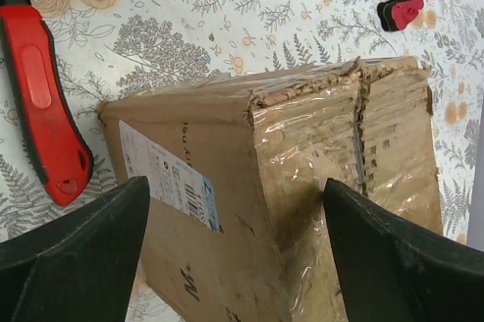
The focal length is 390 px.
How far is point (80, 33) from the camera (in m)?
0.30
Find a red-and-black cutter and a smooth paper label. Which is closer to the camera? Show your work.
Red-and-black cutter: at (61, 155), depth ~ 27.3 cm
Smooth paper label: at (176, 185), depth ~ 20.0 cm
Depths: 20.0 < 27.3
Closer to the camera: smooth paper label
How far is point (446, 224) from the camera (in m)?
0.65
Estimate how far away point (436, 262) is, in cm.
7.1
